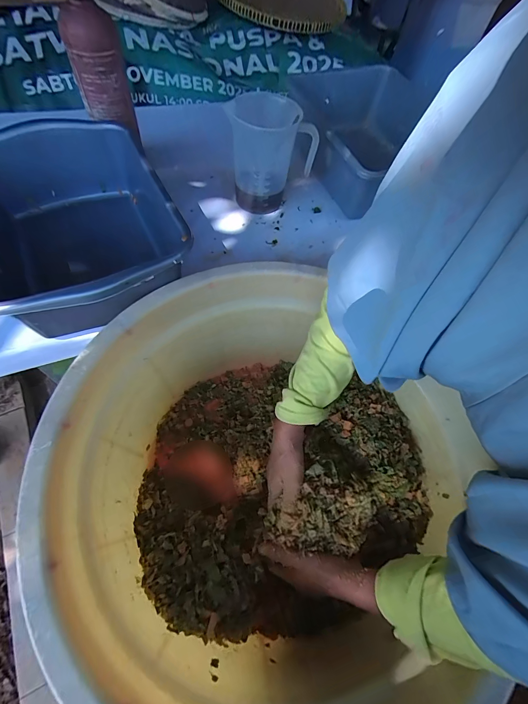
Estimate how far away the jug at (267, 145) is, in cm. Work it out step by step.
Edge pixels: (268, 92), (268, 214)
Real size ≈ 21.7 cm
Size in pixels = 214 - 92 = 122 px
Focal length ≈ 310 px
Depth = focal length * real size / size in pixels = 310 * 21.7 / 122 = 55.1 cm
